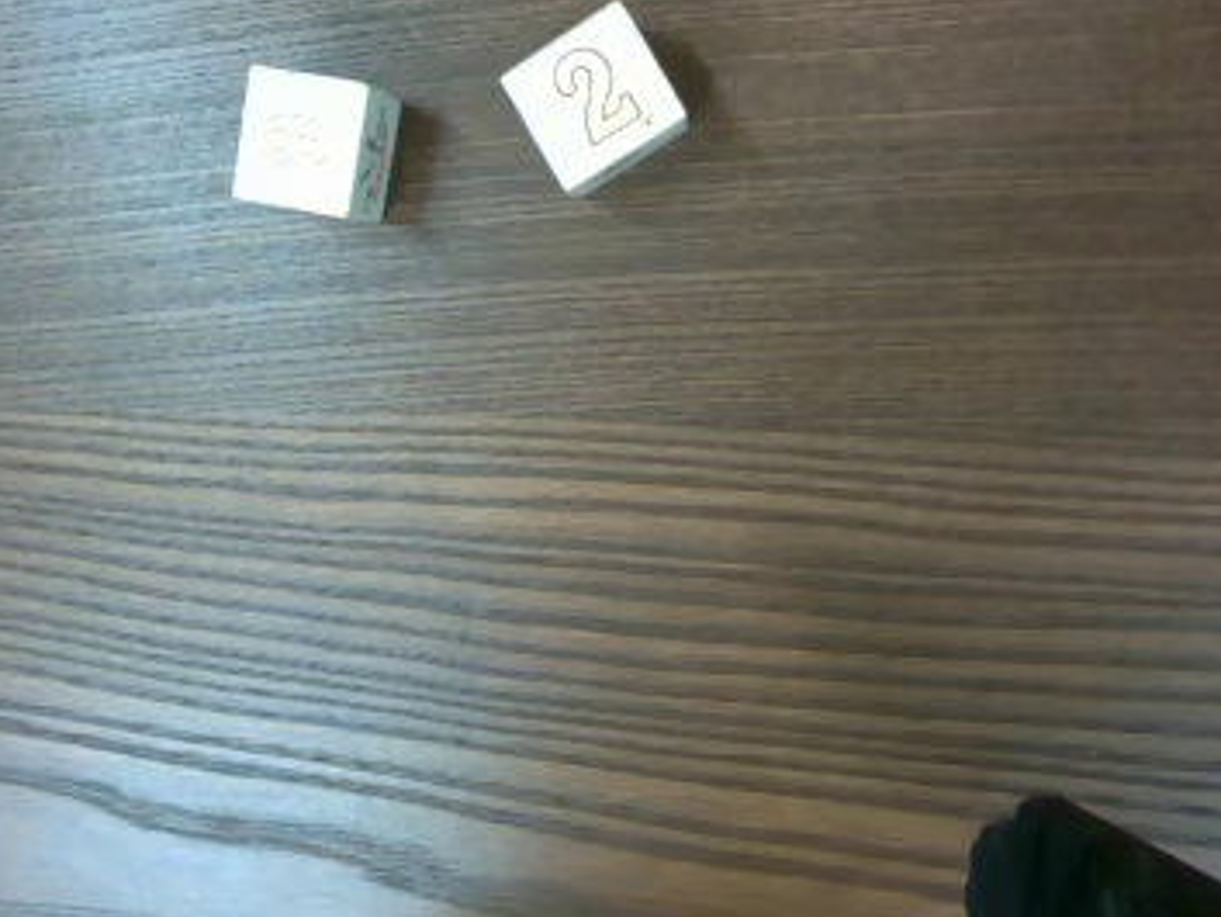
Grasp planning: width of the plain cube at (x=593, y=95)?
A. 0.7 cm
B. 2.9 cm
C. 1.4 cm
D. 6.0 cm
B
